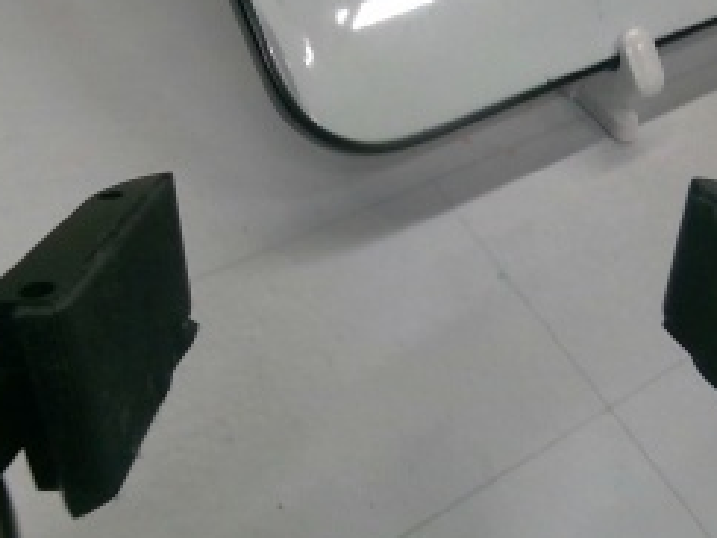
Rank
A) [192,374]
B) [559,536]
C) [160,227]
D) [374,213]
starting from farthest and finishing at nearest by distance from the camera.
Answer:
1. [374,213]
2. [192,374]
3. [559,536]
4. [160,227]

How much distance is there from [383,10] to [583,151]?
91 millimetres

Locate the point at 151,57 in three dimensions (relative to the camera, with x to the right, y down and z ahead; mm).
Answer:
(-79, -81, 248)

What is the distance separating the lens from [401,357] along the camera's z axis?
18.0cm

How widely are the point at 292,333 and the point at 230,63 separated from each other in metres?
0.12

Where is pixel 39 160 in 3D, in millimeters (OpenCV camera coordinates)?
(-107, -36, 219)

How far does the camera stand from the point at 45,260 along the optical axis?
0.08 m

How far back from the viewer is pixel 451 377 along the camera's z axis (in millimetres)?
177

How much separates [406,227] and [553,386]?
2.64 inches

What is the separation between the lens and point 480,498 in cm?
15.9

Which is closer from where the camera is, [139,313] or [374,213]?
[139,313]

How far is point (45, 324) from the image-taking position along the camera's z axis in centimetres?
7.1

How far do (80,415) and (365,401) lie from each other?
0.10 meters

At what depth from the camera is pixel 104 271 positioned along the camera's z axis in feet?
0.27

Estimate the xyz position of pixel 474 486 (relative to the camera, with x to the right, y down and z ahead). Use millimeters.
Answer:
(30, 55, 160)

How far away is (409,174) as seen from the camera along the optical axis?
217 millimetres

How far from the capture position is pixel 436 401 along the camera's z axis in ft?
0.57

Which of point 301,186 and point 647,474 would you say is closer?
point 647,474

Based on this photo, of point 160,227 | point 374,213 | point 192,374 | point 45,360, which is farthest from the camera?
point 374,213

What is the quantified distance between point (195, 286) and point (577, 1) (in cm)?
14.8

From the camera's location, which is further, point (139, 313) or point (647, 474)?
point (647, 474)

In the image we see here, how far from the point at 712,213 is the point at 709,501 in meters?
0.10

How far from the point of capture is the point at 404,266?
0.20 meters
